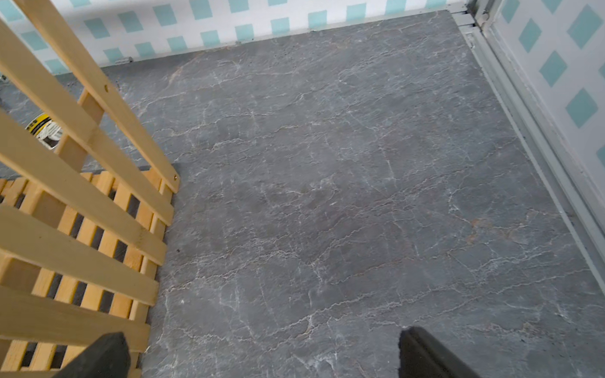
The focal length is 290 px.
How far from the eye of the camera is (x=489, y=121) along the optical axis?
35.3 centimetres

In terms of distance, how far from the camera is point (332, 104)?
1.241 feet

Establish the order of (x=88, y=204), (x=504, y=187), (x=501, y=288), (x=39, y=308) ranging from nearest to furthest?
(x=39, y=308) < (x=88, y=204) < (x=501, y=288) < (x=504, y=187)

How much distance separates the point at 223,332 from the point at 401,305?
0.16 meters

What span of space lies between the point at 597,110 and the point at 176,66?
518mm

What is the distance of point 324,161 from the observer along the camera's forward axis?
336mm

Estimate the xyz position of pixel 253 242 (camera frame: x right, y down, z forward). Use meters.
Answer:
(-0.052, 0.051, 0.292)

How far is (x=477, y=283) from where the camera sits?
268 mm

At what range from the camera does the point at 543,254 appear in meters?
0.28

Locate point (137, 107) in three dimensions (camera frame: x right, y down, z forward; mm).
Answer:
(-248, -115, 402)

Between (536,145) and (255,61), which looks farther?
(255,61)

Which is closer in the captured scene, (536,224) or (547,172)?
(536,224)

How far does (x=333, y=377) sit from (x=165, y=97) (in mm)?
392

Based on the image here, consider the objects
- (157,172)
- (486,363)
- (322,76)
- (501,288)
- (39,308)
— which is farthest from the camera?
(322,76)

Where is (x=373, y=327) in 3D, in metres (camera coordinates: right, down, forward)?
(0.057, 0.109, 0.252)

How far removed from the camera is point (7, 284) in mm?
131

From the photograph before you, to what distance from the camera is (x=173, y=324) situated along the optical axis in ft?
0.84

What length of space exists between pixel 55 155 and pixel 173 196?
0.17 meters

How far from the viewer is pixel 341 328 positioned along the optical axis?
252mm

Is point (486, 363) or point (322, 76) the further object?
point (322, 76)

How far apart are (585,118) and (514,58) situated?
5.17 inches

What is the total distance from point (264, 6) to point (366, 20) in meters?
0.17

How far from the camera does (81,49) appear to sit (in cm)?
18.6
